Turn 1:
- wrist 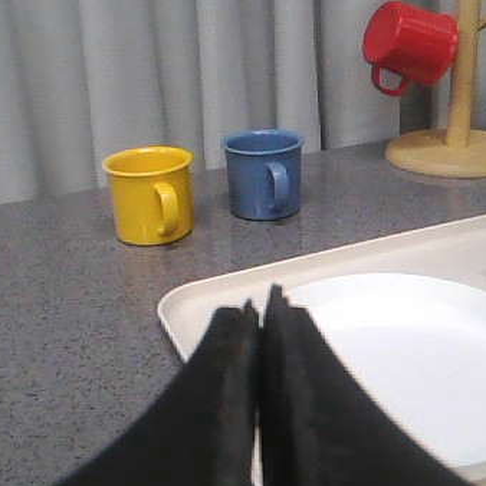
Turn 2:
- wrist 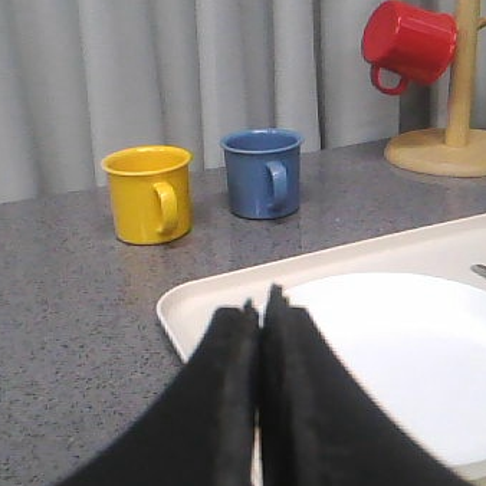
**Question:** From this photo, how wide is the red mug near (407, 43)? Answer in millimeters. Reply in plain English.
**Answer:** Close to 93 millimeters.

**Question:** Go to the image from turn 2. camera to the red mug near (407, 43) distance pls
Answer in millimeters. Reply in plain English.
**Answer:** Estimated at 690 millimeters.

